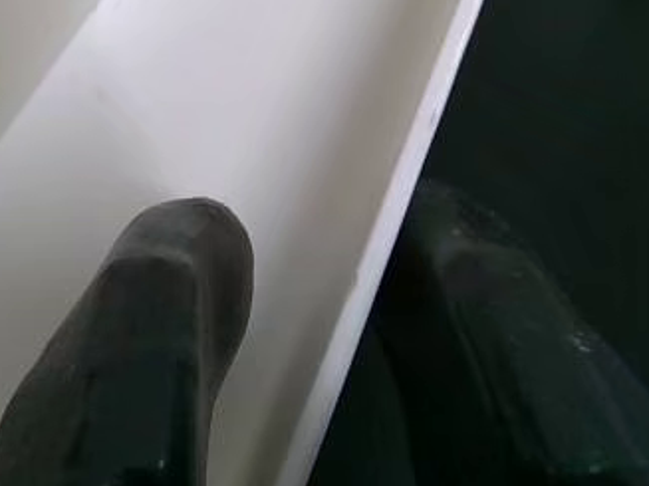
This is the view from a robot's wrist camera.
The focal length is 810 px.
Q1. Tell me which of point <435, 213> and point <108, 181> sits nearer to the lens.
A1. point <435, 213>

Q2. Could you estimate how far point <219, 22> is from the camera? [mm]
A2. 147 mm

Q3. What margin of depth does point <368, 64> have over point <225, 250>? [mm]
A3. 58 mm

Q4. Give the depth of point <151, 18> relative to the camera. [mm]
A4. 146 mm

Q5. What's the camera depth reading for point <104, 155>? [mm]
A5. 131 mm

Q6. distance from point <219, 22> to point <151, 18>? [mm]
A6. 13 mm

